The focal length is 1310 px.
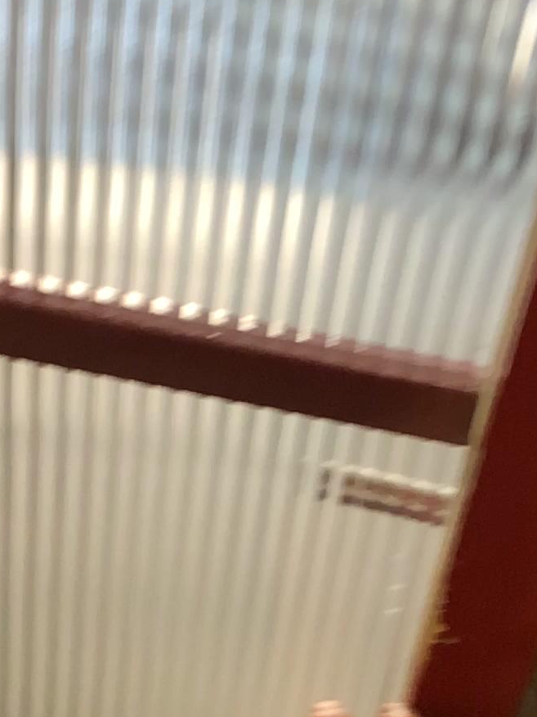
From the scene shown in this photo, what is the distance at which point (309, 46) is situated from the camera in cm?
117

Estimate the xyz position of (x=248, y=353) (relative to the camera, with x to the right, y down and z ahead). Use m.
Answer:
(-0.01, 0.00, 0.57)

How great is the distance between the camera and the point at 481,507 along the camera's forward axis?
51cm

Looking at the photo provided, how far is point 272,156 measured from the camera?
1.26m

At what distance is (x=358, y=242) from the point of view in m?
1.21

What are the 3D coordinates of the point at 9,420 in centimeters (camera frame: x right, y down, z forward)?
(-46, 11, 237)

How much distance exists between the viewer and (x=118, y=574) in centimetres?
206

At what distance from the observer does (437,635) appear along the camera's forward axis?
56 cm

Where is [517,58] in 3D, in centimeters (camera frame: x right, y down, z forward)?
(20, -24, 105)

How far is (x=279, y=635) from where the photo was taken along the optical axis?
1.96 m

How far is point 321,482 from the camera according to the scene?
1.36 m

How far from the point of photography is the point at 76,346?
0.57 metres
